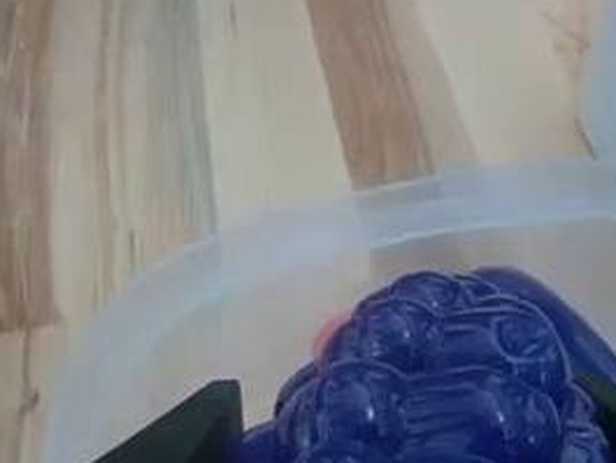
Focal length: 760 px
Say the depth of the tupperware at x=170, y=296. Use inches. 9 in.
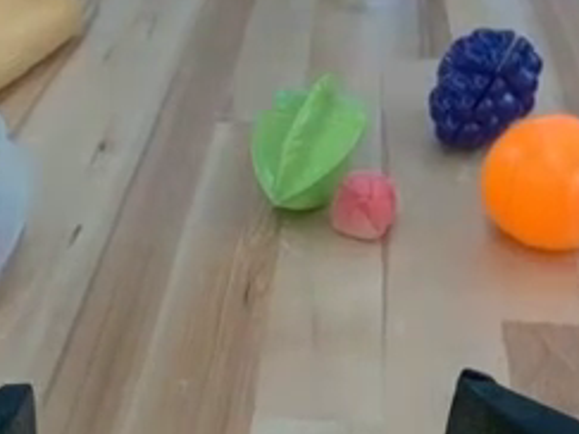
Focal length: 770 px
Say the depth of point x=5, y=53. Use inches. 18 in.
